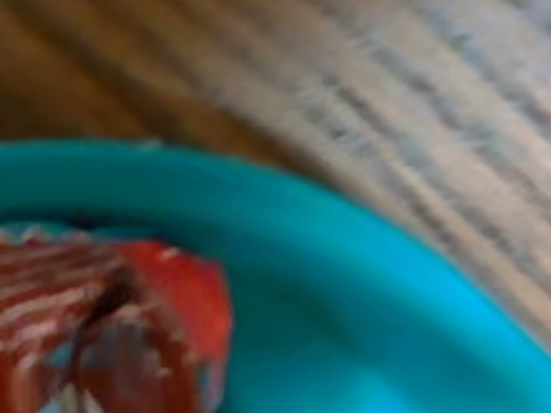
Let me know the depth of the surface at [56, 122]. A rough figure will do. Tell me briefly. The depth of the surface at [56, 122] is 3 inches.
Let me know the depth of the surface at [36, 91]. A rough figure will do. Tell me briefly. The depth of the surface at [36, 91] is 3 inches.
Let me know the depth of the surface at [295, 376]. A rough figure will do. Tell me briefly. The depth of the surface at [295, 376] is 3 inches.
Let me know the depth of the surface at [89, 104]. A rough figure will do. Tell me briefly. The depth of the surface at [89, 104] is 3 inches.
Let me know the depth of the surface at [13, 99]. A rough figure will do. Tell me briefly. The depth of the surface at [13, 99] is 3 inches.
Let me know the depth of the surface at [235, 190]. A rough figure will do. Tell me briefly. The depth of the surface at [235, 190] is 2 inches.
